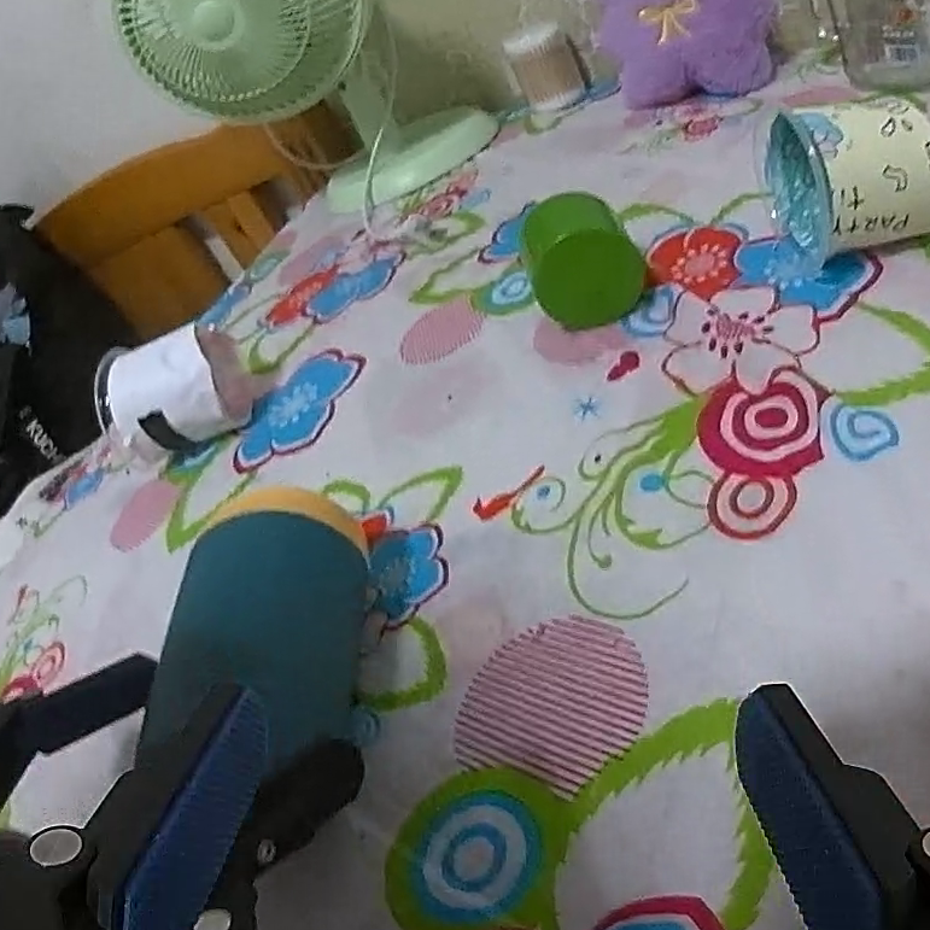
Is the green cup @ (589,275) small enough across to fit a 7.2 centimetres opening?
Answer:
Yes.
